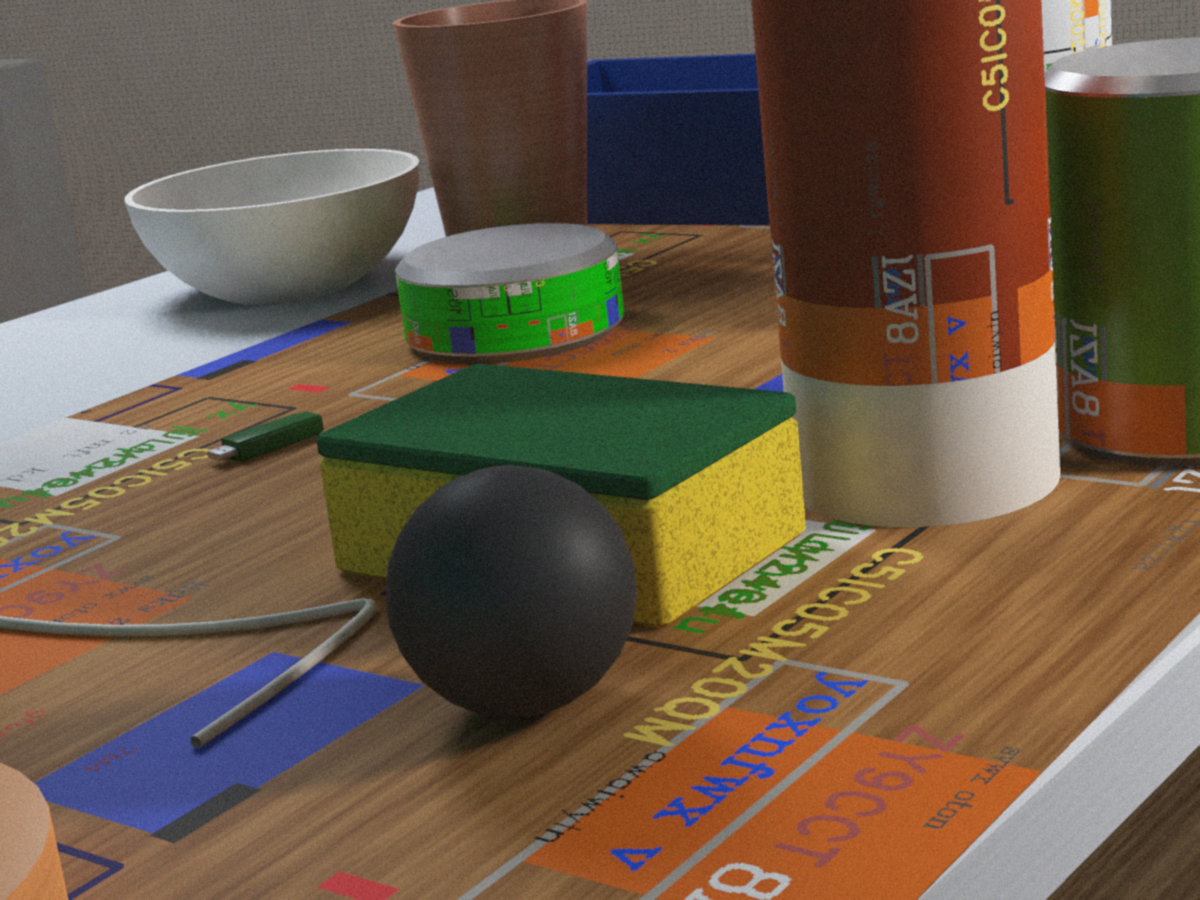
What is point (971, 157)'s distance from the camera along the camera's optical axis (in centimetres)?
52.8

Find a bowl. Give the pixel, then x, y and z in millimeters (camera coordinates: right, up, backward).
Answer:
(281,233), at (-131, 89, -851)

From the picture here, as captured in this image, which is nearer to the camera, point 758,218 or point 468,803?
point 468,803

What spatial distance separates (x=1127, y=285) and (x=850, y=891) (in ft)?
0.80

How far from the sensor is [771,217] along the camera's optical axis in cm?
56.5

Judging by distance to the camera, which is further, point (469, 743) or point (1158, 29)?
point (1158, 29)

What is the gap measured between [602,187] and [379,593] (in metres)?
0.45

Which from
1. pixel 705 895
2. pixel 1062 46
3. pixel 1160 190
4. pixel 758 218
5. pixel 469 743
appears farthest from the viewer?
pixel 758 218

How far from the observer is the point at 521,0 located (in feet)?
2.95

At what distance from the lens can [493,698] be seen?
17.72 inches

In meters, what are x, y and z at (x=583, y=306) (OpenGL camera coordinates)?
(-0.006, 0.053, -0.763)

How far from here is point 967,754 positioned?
43.1 cm

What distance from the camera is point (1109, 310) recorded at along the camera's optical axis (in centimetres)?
57.2

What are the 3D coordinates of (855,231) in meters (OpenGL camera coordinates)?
(0.066, 0.057, -0.537)

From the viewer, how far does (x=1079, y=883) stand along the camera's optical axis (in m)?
2.14

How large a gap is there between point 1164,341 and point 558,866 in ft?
0.84

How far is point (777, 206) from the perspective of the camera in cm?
55.7

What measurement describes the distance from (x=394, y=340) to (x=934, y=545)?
323 mm
